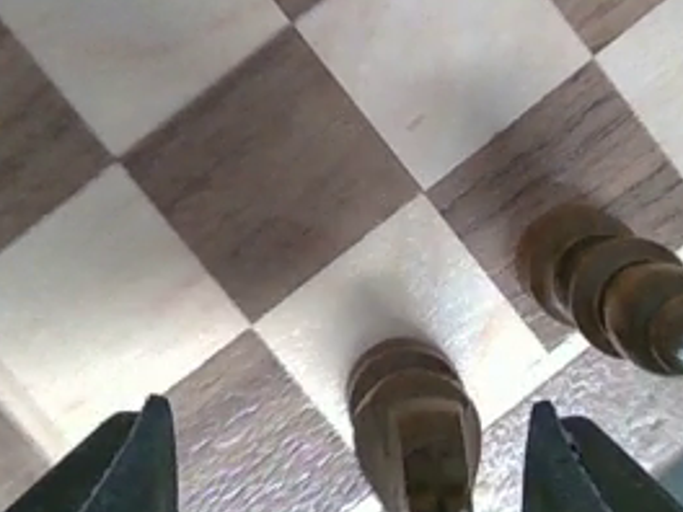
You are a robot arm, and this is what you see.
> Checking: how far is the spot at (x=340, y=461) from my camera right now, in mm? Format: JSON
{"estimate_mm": 149}
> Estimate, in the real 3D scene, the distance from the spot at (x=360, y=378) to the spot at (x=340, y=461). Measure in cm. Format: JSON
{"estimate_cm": 1.4}
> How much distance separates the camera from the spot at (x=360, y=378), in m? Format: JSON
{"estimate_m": 0.144}
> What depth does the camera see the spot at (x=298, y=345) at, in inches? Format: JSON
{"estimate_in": 5.7}
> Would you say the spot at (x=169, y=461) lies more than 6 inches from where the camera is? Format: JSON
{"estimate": false}
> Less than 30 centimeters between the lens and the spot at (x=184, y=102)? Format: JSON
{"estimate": true}
